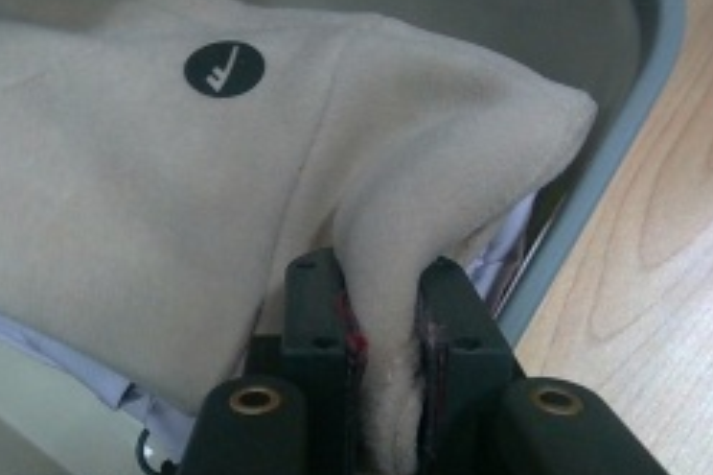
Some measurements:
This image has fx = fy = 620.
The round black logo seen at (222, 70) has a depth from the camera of 0.126 meters.
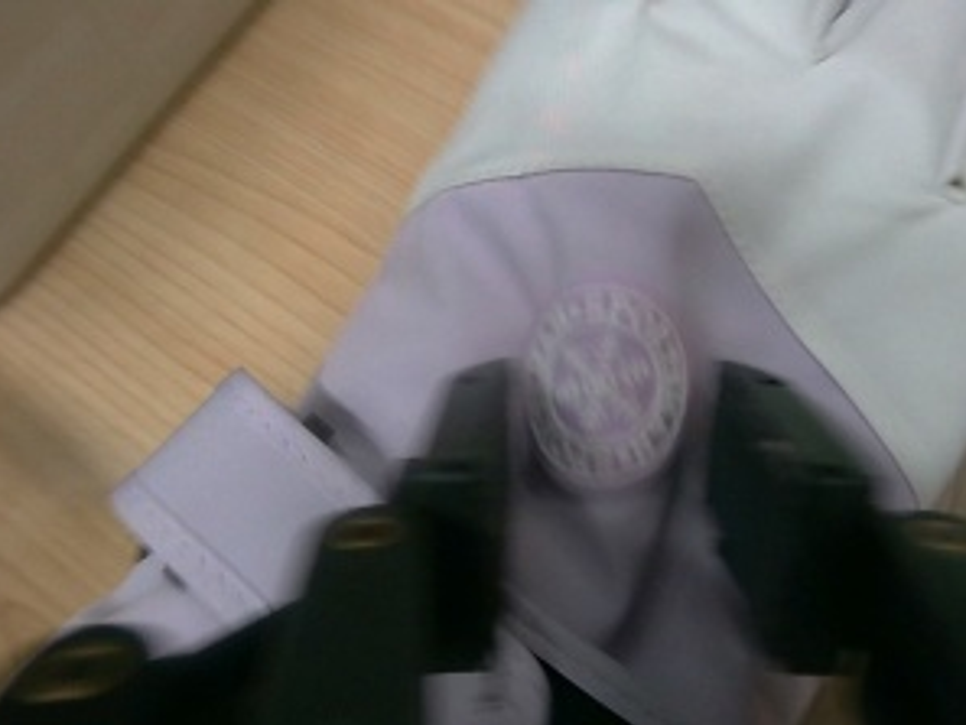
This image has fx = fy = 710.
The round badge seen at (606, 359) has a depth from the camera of 0.119 meters.
